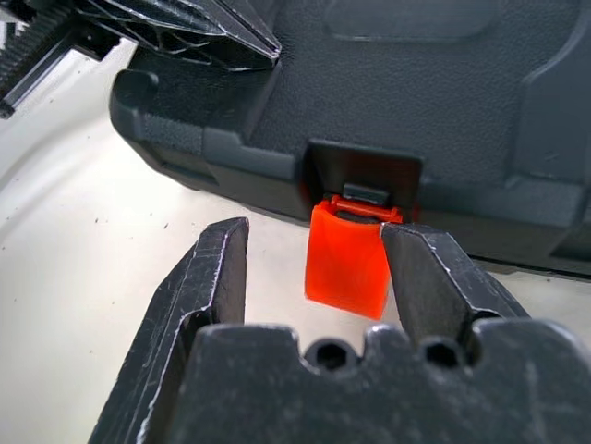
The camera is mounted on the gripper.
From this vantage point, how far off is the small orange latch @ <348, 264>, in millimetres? ~118 millimetres
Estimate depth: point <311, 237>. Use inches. ~4.7 inches
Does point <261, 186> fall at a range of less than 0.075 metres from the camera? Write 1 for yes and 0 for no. 0
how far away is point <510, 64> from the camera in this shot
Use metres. ~0.097 metres
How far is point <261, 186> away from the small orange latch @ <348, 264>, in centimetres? ~3.9 centimetres
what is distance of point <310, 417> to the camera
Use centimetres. ~5.0 centimetres
